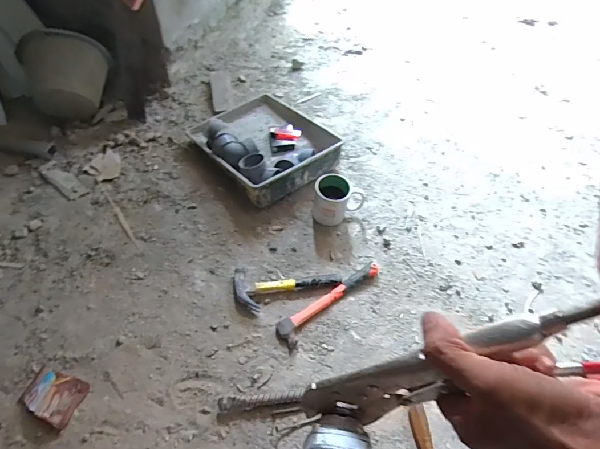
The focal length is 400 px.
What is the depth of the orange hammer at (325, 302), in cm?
81.7
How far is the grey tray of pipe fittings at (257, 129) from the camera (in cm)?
105.7
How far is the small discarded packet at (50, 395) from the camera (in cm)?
68.4
